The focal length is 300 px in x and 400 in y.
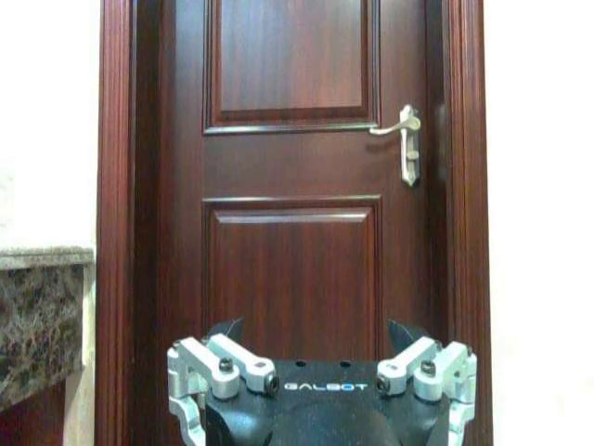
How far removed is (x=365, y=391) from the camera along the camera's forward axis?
0.125 meters

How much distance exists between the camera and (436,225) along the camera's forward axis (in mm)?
685

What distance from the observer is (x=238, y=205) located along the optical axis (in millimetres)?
751

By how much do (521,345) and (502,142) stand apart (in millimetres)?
313

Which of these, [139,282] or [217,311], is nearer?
[139,282]

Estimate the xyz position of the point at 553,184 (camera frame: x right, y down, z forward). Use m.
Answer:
(0.517, -0.062, 0.618)

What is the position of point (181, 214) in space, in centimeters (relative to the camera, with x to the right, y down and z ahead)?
(-30.4, -2.0, 75.4)

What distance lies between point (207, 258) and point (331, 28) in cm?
53.7

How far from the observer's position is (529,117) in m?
0.628

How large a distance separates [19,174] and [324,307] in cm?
72.5

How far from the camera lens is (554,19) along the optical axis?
2.085ft

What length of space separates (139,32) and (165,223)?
1.113ft

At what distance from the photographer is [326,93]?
75.5 centimetres

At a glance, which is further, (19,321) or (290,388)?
(19,321)

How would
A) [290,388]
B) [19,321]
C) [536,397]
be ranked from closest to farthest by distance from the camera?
[290,388] → [19,321] → [536,397]

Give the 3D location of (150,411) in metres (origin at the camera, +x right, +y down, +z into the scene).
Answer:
(-0.362, 0.333, 0.711)

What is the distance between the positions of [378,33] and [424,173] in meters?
0.288

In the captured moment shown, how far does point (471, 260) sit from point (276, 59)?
572 millimetres

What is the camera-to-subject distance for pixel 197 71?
30.43 inches

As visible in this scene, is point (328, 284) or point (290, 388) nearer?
point (290, 388)

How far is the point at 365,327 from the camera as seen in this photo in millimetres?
723

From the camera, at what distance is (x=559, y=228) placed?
24.13 inches

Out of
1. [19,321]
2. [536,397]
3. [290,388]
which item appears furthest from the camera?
[536,397]
